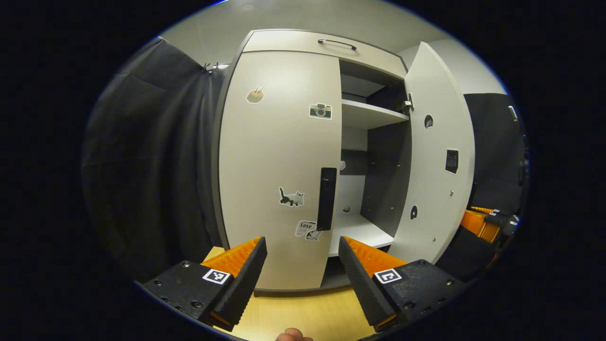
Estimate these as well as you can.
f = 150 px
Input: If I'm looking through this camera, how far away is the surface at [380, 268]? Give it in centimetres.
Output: 7.5 cm
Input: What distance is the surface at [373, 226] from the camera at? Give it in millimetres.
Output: 498 mm
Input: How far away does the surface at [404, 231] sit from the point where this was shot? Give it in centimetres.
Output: 34.7 cm
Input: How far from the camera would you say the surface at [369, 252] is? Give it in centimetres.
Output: 10.1 cm
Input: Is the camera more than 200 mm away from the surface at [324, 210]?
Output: yes
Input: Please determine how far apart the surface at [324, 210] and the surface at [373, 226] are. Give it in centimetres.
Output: 34.5 cm
